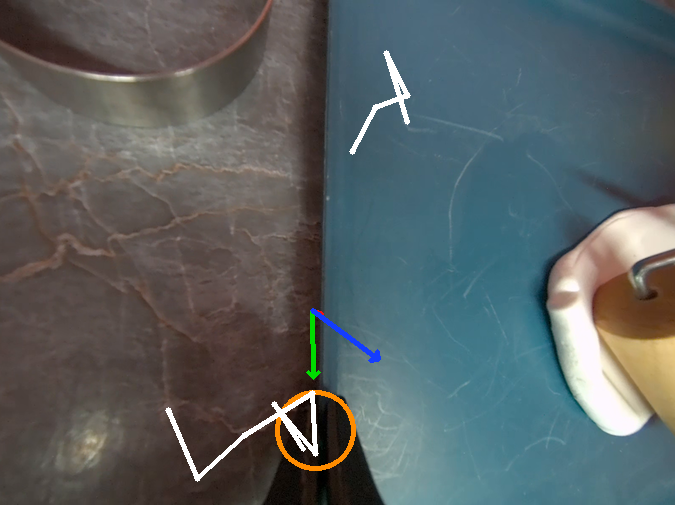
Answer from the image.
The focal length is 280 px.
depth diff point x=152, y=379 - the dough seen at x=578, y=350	-4.3 cm
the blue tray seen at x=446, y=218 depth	11.6 cm
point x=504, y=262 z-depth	12.5 cm
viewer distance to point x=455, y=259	11.6 cm
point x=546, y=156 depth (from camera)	13.6 cm
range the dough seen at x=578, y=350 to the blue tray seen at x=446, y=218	7.9 cm
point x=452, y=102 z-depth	11.9 cm
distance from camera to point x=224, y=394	9.0 cm
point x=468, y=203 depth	12.0 cm
